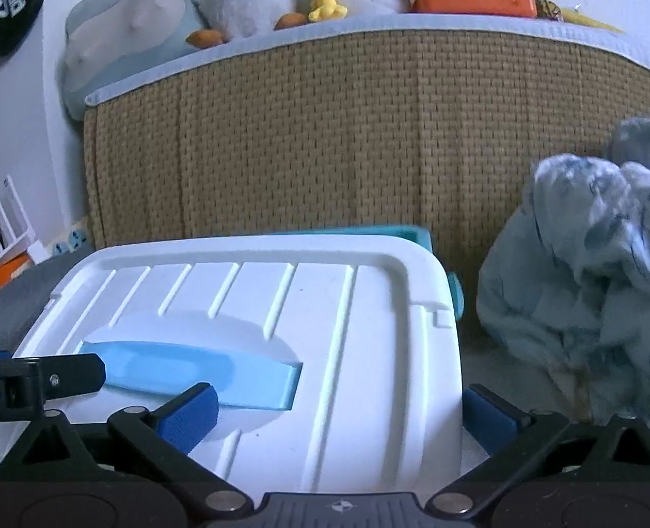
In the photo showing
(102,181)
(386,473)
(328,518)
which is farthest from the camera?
(102,181)

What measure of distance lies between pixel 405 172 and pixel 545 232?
0.22 meters

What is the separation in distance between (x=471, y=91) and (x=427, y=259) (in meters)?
0.38

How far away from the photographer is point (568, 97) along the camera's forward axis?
422mm

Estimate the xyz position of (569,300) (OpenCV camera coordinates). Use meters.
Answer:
(0.228, 0.029, 0.307)

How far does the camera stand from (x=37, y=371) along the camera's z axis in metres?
0.11

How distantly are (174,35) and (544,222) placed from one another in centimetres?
61.4

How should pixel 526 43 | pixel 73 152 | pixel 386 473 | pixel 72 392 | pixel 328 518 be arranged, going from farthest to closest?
pixel 73 152 > pixel 526 43 > pixel 72 392 > pixel 386 473 > pixel 328 518

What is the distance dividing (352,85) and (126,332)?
1.374 ft

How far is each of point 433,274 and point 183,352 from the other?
0.12 meters

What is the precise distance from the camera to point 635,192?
209mm

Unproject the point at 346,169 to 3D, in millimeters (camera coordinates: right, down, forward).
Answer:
(28, -124, 495)

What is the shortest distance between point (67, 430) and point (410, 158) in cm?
47.7

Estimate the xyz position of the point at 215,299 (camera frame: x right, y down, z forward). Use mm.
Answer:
(-55, 17, 186)

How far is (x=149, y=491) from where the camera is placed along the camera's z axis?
0.171 feet

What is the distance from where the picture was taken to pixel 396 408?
0.412 feet

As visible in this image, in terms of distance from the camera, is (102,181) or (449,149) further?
(102,181)

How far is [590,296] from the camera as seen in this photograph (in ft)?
0.91

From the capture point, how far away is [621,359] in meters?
0.24

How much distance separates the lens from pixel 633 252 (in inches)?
7.54

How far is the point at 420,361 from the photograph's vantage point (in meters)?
0.13

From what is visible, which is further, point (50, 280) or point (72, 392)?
point (50, 280)
